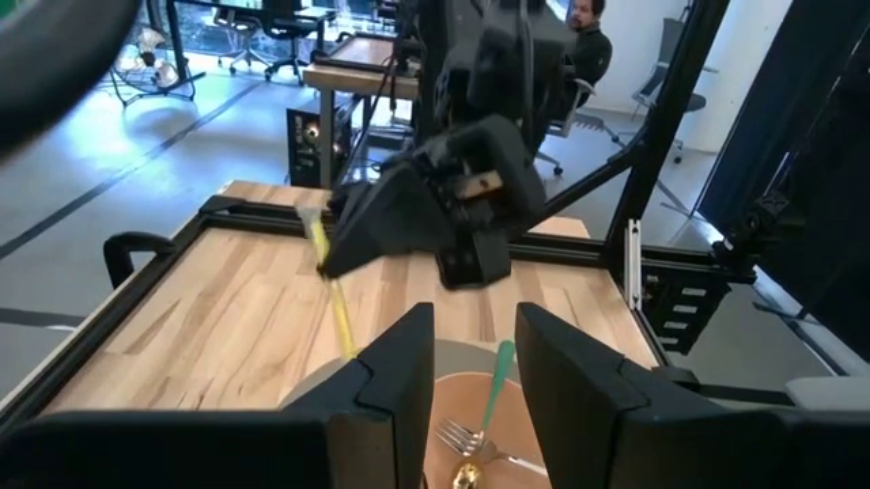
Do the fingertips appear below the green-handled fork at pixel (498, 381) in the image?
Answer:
No
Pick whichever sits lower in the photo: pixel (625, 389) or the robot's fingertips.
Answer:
Pixel (625, 389)
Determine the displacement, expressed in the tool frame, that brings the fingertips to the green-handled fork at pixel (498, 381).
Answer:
5.2 cm right / 23.3 cm down / 29.1 cm forward
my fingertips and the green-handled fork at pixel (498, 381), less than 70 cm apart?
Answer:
Yes
